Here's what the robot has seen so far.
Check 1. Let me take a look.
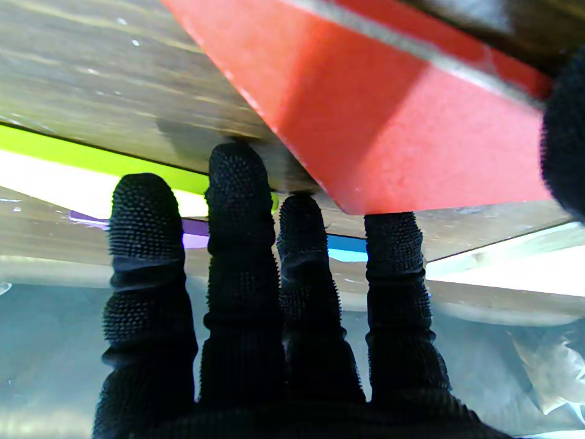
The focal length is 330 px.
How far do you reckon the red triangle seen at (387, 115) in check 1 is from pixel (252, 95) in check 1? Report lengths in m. about 0.030 metres
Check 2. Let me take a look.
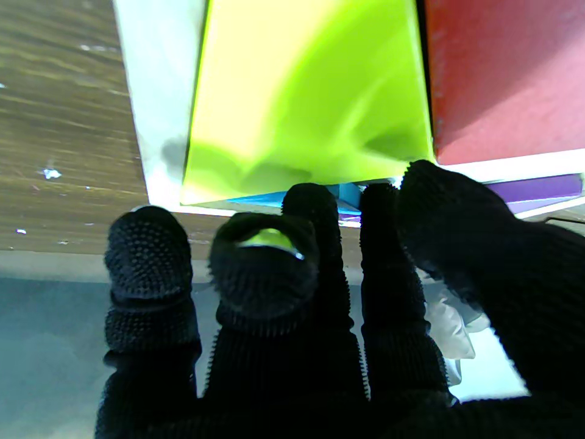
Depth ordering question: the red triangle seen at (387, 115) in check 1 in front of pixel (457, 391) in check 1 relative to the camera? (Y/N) Y
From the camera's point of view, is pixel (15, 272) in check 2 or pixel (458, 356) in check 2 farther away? pixel (458, 356) in check 2
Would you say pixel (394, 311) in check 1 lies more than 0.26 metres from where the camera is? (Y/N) N
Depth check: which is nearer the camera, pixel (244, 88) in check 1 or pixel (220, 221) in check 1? pixel (244, 88) in check 1
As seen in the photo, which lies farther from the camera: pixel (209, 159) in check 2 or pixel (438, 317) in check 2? pixel (438, 317) in check 2
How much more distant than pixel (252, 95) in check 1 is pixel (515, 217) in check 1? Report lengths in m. about 0.062 metres
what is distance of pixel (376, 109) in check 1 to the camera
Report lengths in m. about 0.071 metres
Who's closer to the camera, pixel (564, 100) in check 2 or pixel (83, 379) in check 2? pixel (564, 100) in check 2
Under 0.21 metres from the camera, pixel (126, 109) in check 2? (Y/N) Y
